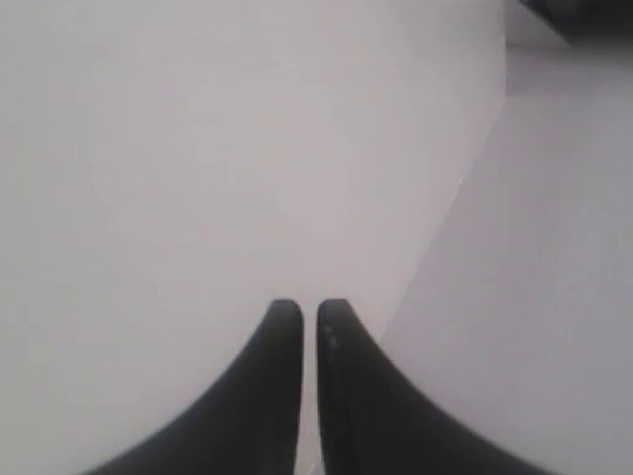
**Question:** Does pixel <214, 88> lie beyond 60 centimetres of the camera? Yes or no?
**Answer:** no

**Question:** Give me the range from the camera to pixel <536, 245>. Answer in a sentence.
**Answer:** From where the picture was taken, pixel <536, 245> is about 82.4 centimetres away.

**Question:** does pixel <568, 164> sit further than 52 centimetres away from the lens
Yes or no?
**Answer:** yes

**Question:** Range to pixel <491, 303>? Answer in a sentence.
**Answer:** The estimated depth of pixel <491, 303> from the camera is 76.8 centimetres.

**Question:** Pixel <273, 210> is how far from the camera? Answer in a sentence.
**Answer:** Pixel <273, 210> has a depth from the camera of 48.8 centimetres.

